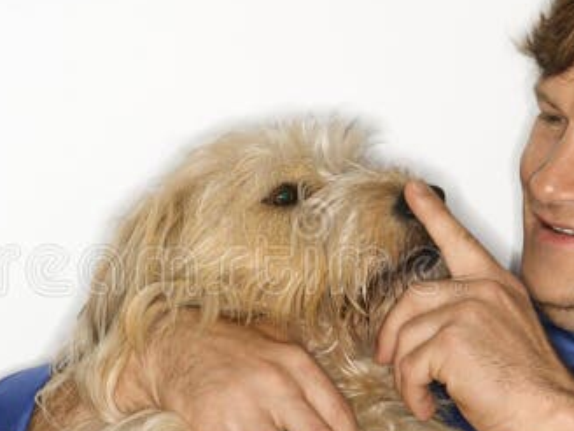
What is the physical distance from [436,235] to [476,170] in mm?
937

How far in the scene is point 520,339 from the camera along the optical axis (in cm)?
225

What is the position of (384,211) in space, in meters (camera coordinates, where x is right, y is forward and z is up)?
(0.18, 2.41, 0.01)

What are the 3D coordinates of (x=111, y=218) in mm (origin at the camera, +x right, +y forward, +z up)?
(-428, 3034, -6)

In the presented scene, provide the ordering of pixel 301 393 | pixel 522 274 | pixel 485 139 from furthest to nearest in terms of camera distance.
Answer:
pixel 485 139, pixel 522 274, pixel 301 393

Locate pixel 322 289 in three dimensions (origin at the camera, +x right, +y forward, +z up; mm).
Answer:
(68, 2410, -142)

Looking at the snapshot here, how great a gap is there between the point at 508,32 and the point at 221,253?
1149 millimetres

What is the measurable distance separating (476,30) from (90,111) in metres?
0.99

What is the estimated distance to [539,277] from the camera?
104 inches

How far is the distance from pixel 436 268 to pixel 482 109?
897mm

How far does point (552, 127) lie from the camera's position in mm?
2709

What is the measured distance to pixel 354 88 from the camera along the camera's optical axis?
3.15 m

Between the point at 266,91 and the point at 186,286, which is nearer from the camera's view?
the point at 186,286

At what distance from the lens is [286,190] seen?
2521mm

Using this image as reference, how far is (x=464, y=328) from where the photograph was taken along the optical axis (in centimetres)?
223

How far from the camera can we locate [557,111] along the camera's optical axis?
266cm

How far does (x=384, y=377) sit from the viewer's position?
2.49 m

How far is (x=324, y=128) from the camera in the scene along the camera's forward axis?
271cm

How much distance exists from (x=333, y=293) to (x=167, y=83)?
2.78ft

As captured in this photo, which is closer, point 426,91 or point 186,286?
point 186,286

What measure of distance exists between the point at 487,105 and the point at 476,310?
108 cm

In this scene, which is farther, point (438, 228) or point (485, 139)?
point (485, 139)

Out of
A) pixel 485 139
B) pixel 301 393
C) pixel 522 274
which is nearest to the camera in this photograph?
pixel 301 393
